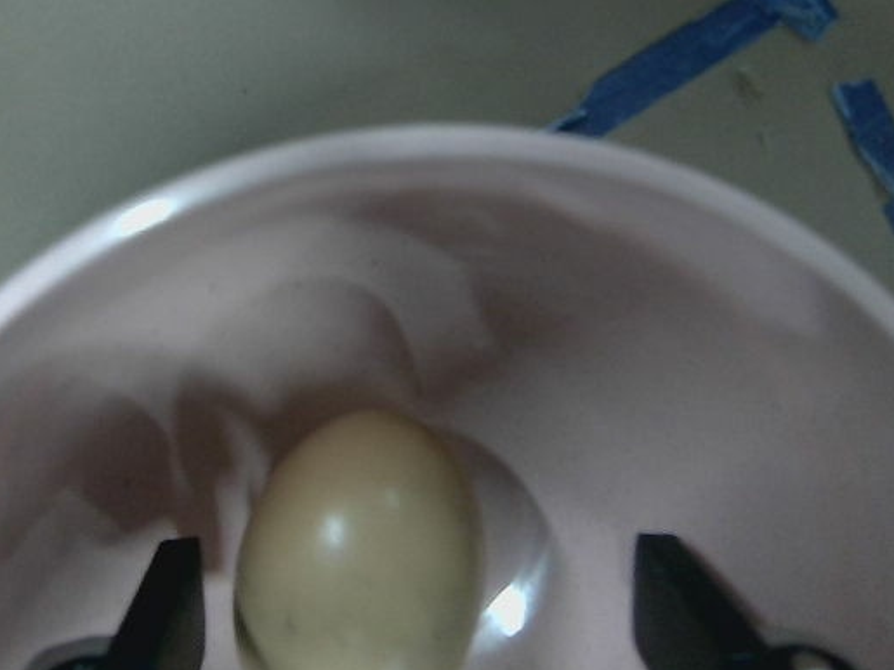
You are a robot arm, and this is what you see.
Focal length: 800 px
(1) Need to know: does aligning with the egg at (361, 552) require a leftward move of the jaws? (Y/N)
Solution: Y
